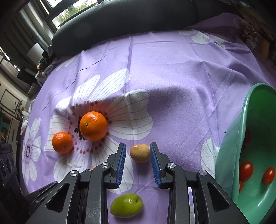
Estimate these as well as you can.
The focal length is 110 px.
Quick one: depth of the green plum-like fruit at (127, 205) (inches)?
3.5 in

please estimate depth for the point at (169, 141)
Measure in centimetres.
12.6 cm

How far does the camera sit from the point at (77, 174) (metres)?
0.062 m

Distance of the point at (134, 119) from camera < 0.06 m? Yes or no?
no

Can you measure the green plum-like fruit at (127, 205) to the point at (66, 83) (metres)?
0.349 m

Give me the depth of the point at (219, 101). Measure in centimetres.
13.7 cm

